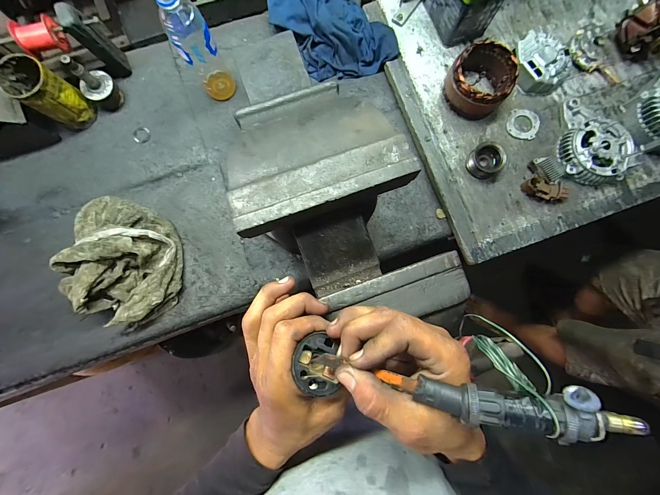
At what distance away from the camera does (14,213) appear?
0.546 m

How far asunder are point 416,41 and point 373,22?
0.100 m

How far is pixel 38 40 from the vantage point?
0.465 m

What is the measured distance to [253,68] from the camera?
432mm

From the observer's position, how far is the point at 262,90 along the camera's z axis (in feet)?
1.401

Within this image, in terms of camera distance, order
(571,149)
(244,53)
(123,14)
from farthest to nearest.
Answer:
(123,14) → (571,149) → (244,53)

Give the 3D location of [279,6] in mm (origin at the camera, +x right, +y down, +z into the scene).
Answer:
(-100, -476, 555)

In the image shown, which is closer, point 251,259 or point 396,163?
point 396,163

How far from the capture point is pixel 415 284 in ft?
0.892

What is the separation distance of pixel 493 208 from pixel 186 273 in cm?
60.0

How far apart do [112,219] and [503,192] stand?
725 millimetres

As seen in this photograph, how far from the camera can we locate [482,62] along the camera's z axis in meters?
0.540

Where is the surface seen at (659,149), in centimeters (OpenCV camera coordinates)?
(63.8, -18.9, 54.6)

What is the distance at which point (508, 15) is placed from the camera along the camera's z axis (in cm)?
59.0

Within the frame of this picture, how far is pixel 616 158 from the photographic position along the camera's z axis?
1.683 feet

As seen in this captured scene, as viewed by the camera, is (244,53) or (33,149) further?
(33,149)

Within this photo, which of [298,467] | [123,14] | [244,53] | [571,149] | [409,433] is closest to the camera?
[409,433]

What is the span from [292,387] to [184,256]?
42.3 cm

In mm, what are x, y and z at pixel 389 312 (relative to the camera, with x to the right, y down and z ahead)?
(46, 50, 217)

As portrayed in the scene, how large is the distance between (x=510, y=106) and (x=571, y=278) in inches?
52.12

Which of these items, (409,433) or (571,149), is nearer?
(409,433)

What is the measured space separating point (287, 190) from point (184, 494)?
312mm

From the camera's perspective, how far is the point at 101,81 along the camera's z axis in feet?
1.748
